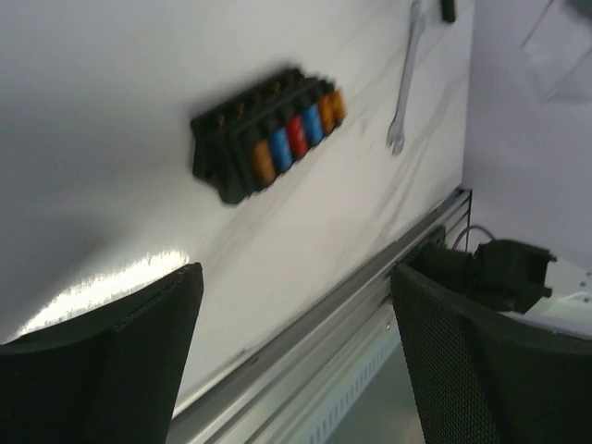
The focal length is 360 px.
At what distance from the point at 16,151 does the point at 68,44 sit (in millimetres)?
45

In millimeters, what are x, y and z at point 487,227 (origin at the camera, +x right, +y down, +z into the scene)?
(402, 7, 755)

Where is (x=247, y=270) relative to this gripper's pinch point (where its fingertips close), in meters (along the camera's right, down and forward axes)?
(-0.025, 0.012, 0.083)

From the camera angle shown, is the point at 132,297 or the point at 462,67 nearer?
the point at 132,297

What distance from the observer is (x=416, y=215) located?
0.498 metres

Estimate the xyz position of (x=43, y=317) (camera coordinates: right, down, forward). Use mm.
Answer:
(-99, 37, 141)

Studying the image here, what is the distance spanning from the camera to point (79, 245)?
0.148 m

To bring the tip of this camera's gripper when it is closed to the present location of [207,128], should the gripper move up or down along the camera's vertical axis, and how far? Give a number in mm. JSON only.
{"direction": "up", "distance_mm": 66}

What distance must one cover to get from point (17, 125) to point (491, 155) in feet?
2.412

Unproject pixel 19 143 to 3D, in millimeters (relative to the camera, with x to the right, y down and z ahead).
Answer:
(-98, -28, 127)

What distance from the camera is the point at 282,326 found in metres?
0.276

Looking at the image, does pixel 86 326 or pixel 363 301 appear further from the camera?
pixel 363 301

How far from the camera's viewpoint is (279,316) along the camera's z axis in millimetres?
270

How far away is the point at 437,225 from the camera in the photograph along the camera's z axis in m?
0.585

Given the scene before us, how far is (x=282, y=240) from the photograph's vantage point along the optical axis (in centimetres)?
25.9

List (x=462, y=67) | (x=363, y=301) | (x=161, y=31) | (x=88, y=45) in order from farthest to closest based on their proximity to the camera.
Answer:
(x=462, y=67) → (x=363, y=301) → (x=161, y=31) → (x=88, y=45)

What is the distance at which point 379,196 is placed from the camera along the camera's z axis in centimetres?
38.7

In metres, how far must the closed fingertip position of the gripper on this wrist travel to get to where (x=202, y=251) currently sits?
0.069

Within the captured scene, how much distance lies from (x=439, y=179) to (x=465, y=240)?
26.6 cm

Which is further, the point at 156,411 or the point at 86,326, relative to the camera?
the point at 156,411

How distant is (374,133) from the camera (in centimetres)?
35.5

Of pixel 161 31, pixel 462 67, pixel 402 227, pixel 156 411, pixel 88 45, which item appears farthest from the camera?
pixel 462 67

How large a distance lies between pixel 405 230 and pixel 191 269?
38.6 cm

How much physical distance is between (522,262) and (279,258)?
340mm

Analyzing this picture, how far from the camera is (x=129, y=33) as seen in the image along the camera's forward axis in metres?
0.152

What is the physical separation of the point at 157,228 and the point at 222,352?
9.5 cm

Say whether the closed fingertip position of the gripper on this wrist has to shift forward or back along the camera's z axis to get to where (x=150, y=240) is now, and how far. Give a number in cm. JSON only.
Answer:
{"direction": "forward", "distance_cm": 2.4}
